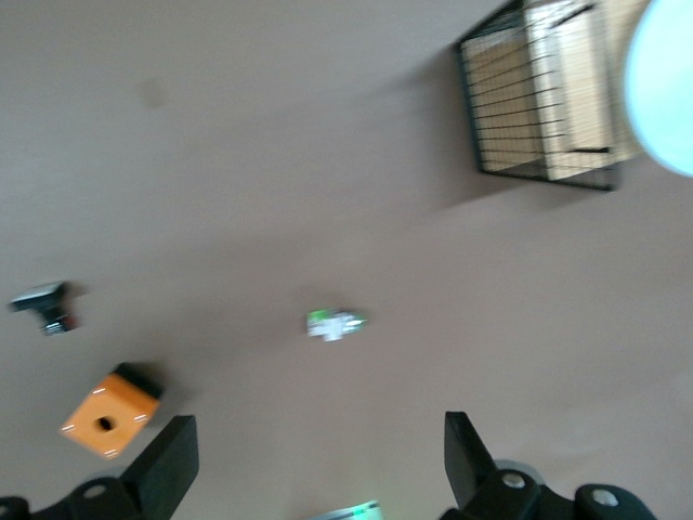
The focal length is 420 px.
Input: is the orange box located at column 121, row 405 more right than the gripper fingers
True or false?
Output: False
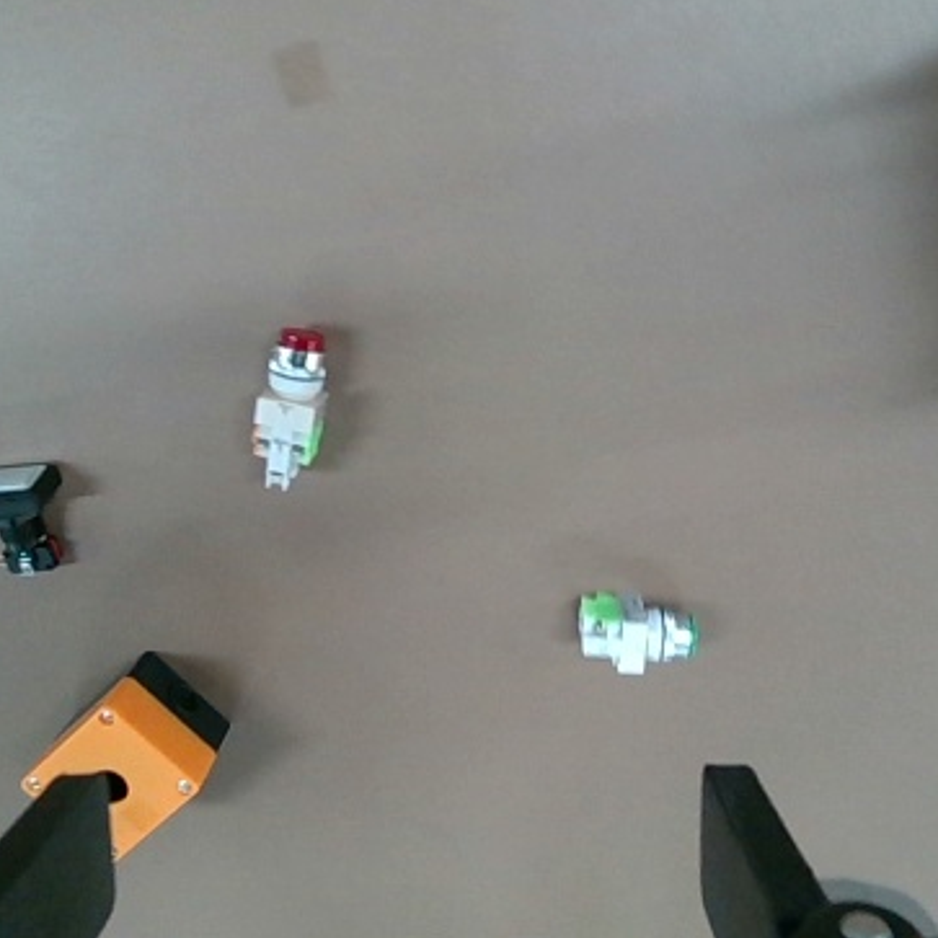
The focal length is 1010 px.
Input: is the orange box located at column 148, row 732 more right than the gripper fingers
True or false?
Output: False
